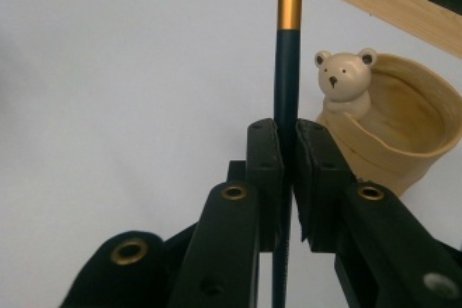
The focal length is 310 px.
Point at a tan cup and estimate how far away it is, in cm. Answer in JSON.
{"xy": [413, 135], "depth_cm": 21.9}
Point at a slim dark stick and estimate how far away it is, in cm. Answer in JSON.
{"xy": [287, 90], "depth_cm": 8.5}
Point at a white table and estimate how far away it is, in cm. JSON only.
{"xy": [104, 76], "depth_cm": 29.5}
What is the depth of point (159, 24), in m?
0.334
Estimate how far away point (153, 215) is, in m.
0.222
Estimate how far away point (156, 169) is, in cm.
24.2
